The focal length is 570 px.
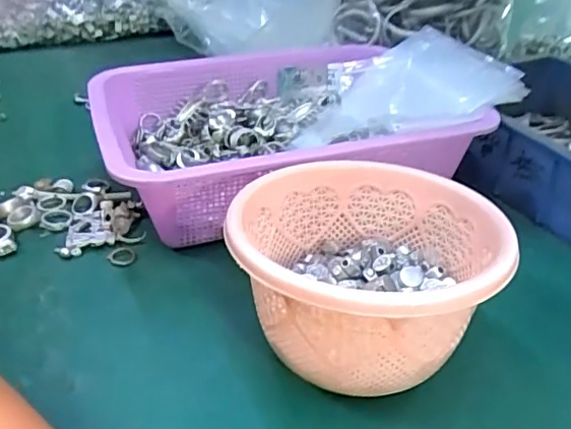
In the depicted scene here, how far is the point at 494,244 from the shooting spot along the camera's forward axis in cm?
30.2

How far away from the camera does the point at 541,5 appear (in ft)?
2.300

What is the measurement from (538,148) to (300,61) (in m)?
0.255

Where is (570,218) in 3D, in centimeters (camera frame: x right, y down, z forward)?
(21.5, 0.3, 43.2)

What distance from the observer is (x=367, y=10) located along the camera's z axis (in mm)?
663

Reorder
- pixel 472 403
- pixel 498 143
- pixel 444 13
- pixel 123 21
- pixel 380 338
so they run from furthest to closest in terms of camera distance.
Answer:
pixel 123 21, pixel 444 13, pixel 498 143, pixel 472 403, pixel 380 338

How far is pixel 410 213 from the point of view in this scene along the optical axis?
0.369 meters

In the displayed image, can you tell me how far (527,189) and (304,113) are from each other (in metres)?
0.203

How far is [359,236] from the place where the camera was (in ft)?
1.260

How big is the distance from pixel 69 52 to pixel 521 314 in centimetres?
68.4

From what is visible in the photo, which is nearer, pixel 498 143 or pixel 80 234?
pixel 80 234

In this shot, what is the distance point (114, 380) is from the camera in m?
0.323

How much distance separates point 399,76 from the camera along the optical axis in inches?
21.42

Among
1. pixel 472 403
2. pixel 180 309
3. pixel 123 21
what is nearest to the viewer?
pixel 472 403

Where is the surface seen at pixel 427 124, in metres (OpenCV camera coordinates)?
(0.105, -0.067, 0.424)

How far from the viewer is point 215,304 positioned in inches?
14.94

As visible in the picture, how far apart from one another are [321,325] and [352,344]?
1.7 centimetres

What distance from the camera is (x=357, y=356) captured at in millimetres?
275

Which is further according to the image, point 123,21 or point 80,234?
point 123,21

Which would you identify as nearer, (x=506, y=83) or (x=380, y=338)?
(x=380, y=338)

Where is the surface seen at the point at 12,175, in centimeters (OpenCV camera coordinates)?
(-25.0, -3.6, 52.4)

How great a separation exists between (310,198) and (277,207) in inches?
1.02

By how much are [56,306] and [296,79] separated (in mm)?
325
